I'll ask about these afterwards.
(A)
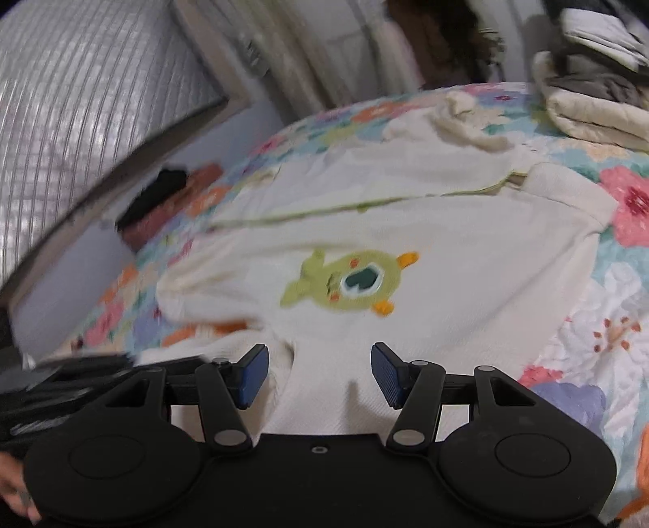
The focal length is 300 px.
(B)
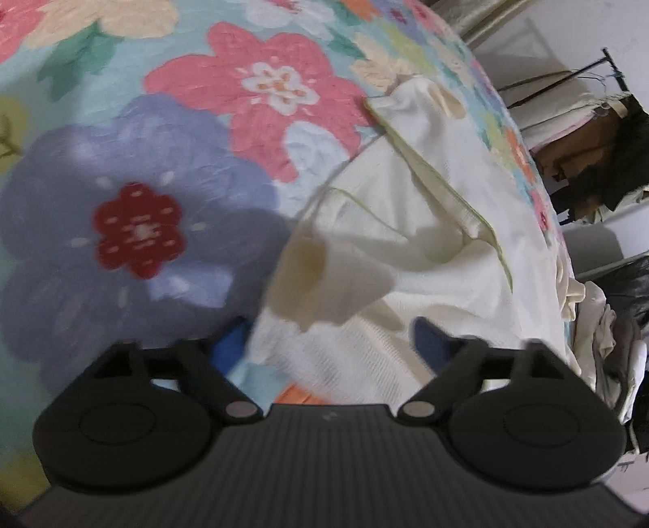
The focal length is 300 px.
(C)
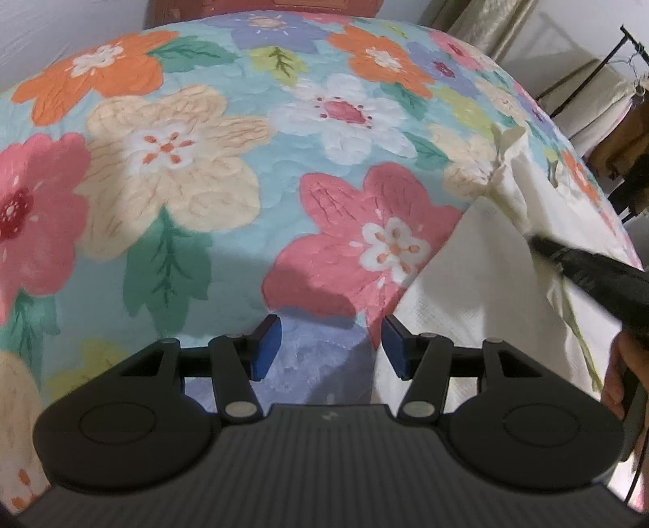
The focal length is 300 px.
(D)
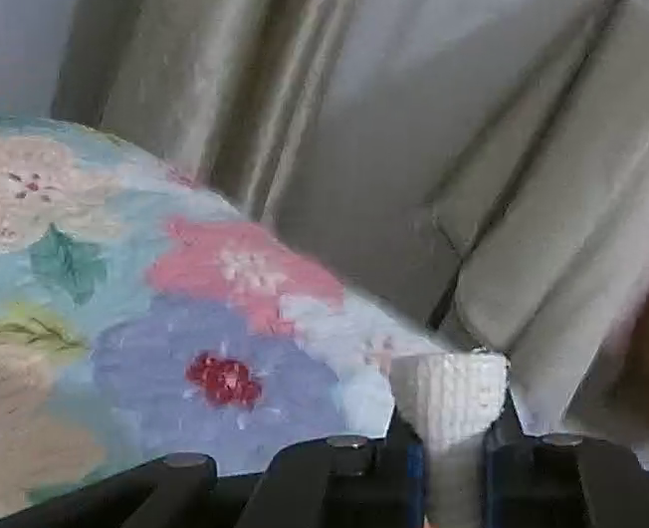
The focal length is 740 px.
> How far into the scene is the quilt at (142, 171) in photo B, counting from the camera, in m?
0.129 m
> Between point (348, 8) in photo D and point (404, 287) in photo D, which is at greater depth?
Point (404, 287) in photo D
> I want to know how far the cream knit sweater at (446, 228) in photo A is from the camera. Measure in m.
0.312 m
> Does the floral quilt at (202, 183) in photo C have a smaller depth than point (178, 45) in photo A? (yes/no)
Yes
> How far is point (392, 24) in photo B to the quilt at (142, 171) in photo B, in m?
0.453 m
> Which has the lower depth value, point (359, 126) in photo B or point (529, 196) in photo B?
Point (359, 126) in photo B
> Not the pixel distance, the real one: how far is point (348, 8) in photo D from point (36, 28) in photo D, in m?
0.473 m
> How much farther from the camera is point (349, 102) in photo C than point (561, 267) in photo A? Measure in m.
0.061 m
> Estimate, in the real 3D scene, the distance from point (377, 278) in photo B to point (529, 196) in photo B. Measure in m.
0.587 m
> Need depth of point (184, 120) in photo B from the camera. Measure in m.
0.148 m
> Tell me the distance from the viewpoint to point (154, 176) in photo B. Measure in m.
0.132 m
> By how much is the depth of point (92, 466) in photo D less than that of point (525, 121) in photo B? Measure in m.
0.526 m
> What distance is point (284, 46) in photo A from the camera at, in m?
1.182 m
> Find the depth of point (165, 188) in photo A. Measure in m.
0.981 m
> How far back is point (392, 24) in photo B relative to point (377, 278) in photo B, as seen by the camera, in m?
0.222 m
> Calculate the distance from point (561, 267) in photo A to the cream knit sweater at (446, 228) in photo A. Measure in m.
0.136 m
